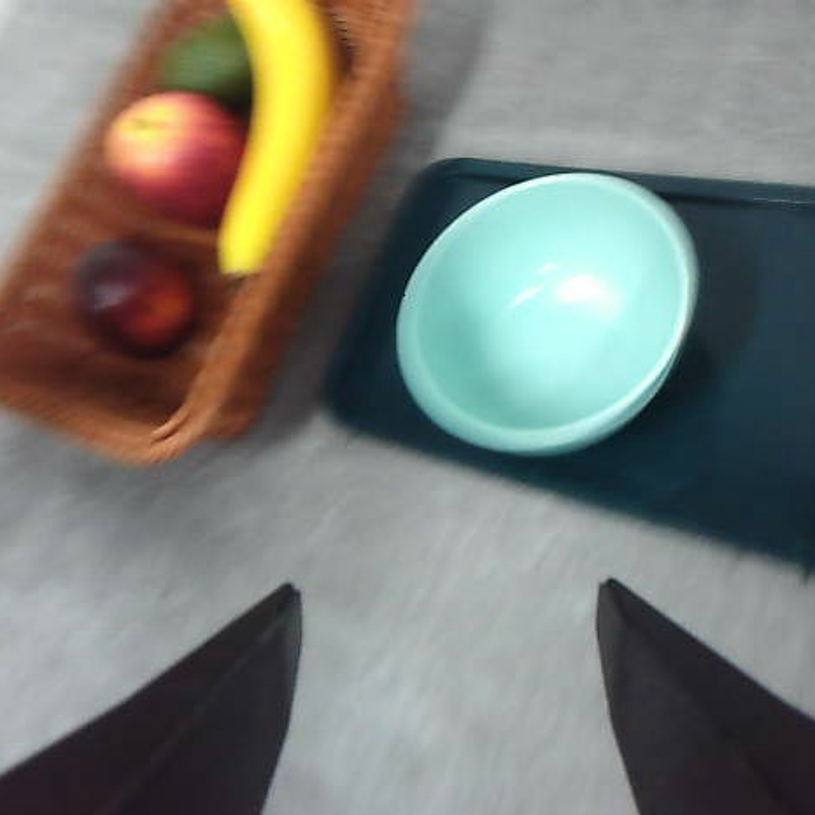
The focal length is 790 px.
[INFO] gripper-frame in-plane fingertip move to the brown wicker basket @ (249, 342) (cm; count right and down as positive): (-9.3, 3.0)
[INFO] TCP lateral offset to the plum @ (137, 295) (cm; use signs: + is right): -16.0
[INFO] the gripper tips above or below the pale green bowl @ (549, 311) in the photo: below
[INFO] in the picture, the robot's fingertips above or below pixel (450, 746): above
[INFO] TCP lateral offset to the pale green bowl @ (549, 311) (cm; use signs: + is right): 5.0
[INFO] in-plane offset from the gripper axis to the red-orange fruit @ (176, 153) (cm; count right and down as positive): (-14.6, -5.0)
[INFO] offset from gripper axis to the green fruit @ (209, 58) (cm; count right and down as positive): (-13.6, -10.0)
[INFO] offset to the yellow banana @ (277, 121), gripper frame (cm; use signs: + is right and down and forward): (-8.9, -6.7, 34.7)
